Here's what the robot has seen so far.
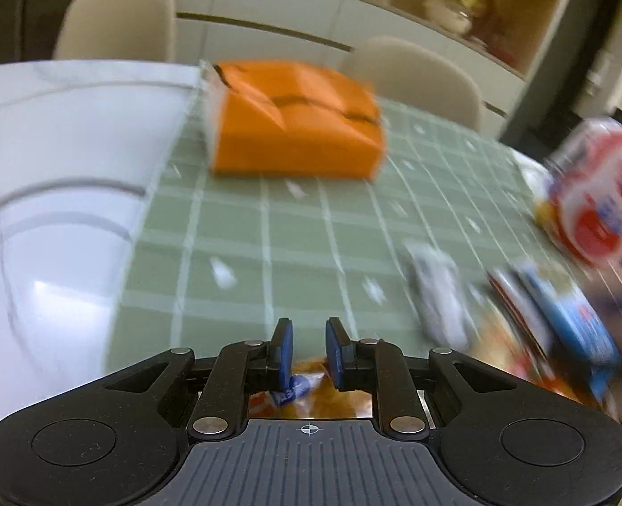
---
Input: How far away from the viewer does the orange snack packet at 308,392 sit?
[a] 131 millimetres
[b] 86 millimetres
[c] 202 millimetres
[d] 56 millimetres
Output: [a] 131 millimetres
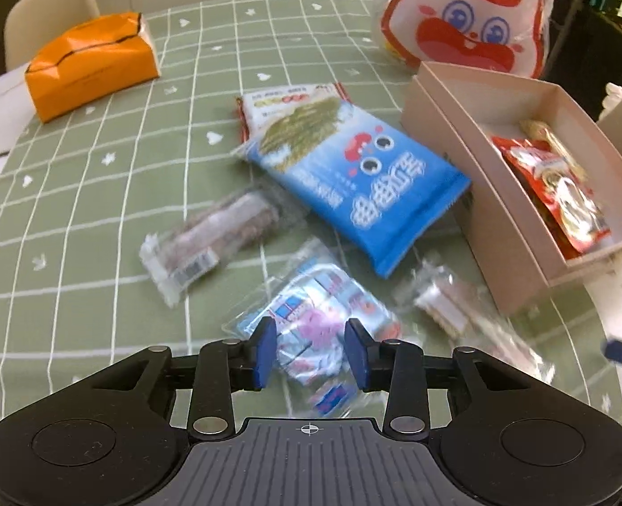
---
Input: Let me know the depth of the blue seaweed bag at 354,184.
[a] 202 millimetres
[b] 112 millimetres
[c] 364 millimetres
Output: [a] 202 millimetres
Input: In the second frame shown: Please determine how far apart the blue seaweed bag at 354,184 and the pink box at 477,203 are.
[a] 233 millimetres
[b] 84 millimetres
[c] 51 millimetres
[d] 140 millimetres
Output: [b] 84 millimetres
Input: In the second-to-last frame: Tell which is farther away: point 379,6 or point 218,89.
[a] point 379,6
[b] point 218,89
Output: [a] point 379,6
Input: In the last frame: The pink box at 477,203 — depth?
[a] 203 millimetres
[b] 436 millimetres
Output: [a] 203 millimetres
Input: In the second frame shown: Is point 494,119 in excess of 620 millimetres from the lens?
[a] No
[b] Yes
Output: [a] No
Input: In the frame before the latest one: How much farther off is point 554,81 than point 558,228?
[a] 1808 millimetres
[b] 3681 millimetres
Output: [a] 1808 millimetres
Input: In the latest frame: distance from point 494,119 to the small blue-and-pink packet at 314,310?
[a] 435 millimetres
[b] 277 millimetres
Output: [b] 277 millimetres
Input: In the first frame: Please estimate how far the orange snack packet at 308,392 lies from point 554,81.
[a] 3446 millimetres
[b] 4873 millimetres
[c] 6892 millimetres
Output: [a] 3446 millimetres
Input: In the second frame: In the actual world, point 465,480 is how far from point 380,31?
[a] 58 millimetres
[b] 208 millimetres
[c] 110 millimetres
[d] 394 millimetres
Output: [d] 394 millimetres
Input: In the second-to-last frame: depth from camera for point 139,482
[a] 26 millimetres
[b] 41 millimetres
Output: [b] 41 millimetres
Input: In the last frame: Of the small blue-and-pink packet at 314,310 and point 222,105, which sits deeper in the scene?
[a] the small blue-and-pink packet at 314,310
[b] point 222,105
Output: [b] point 222,105
